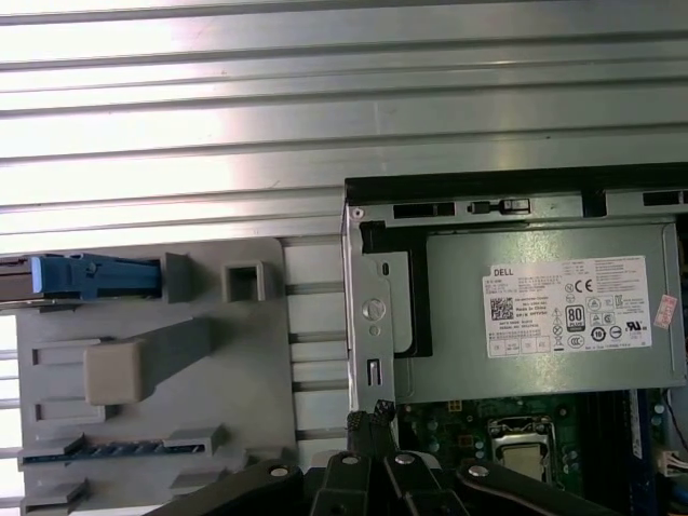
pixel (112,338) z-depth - 34 cm
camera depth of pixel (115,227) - 35 cm
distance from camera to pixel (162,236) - 35 cm
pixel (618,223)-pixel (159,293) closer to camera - pixel (618,223)
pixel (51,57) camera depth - 36 cm
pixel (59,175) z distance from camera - 35 cm
